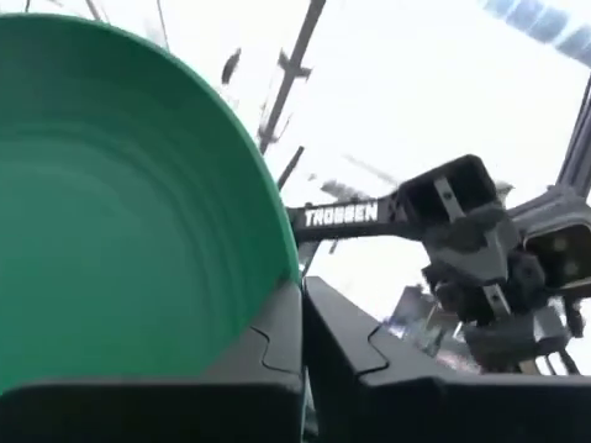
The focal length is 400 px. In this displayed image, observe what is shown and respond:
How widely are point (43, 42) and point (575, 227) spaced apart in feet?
1.101

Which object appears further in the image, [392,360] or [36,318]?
[36,318]

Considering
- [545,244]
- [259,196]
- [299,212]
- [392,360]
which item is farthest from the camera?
[299,212]

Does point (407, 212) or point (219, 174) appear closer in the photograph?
point (219, 174)

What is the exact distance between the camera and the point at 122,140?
14.5 cm

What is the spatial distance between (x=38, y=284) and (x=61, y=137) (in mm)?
58

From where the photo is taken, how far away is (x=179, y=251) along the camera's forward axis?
0.145 meters

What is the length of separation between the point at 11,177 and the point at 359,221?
1.181 feet

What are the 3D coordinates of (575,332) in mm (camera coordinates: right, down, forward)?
(202, 81, 304)

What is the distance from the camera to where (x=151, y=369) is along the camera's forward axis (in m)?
0.138

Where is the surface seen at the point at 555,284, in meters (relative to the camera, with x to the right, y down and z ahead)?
(0.190, 0.046, 0.306)

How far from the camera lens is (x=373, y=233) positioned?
0.458 m

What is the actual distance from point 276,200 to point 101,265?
8.0 centimetres

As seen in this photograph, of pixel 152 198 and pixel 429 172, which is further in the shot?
pixel 429 172

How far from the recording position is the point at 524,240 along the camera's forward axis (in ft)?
1.031

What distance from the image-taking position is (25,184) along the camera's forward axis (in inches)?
5.85

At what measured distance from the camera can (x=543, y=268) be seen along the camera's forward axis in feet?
1.014

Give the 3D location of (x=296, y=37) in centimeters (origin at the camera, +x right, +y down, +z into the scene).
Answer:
(0.3, -96.9, 211.7)

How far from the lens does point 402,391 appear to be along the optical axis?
4.7 centimetres

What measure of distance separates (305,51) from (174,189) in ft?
7.239

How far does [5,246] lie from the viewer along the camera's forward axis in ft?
0.482

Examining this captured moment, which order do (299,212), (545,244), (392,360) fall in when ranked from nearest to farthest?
1. (392,360)
2. (545,244)
3. (299,212)

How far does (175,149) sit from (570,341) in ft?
1.062
